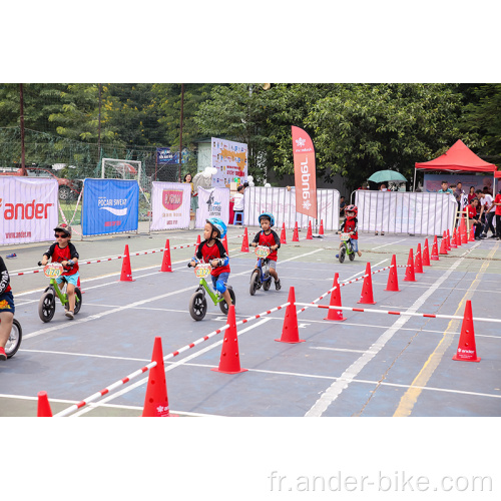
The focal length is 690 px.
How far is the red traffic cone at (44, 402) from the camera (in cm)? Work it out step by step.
Edge pixels: (44, 391), (44, 417)
True size ~ 18.2 cm
Size in the image = 417 - 391 = 26 px
Distance from the camera = focal length * true size / size in the image = 690 * 18.2 / 26 = 483.0 cm
